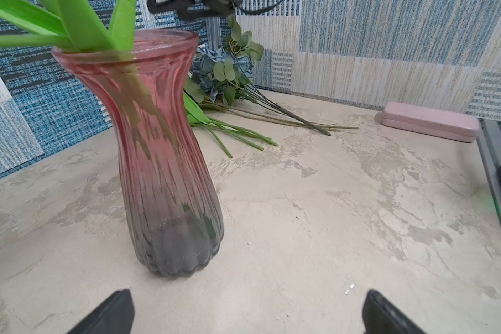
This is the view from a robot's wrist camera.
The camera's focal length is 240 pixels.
need to line up on the vase at (136,81), how much each way
Reply in plain English.
Needs 6.8 cm to the left and 6.4 cm up to point at the vase at (136,81).
How far ahead, along the approach direction, is the vase at (136,81) from the gripper fingers? Tell me briefly.
Roughly 10.2 cm ahead of the tips.
